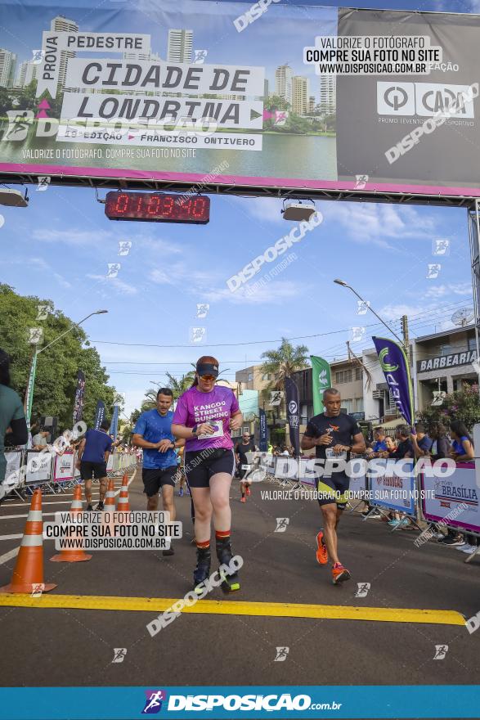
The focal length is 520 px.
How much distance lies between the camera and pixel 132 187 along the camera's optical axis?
11961 mm

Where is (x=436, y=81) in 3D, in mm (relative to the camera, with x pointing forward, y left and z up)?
(11969, -4556, 6464)

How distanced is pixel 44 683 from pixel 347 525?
8.31 m

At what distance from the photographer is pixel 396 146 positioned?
471 inches

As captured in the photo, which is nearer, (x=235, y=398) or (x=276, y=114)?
(x=235, y=398)

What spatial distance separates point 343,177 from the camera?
1200cm

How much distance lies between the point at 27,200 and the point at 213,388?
924 centimetres

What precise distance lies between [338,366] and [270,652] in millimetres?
47410

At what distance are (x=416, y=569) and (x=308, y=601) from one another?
2291mm

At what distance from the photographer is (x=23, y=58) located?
41.0 ft

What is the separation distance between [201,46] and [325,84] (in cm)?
310

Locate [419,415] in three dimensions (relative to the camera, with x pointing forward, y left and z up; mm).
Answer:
(33750, -11776, -3613)

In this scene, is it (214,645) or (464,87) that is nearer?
(214,645)

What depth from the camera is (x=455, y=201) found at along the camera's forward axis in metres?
12.1

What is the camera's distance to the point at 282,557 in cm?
645

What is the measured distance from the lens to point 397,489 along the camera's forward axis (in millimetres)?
10172

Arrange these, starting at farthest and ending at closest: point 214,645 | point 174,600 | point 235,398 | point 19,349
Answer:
point 19,349, point 235,398, point 174,600, point 214,645

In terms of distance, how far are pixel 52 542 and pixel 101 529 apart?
1.02 m

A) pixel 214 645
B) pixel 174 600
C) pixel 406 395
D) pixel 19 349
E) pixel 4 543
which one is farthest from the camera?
pixel 19 349

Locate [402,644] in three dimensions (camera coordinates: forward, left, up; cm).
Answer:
(341, -108, -188)

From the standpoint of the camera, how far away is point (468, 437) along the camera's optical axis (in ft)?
27.0

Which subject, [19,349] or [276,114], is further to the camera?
[19,349]

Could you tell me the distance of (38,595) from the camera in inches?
171
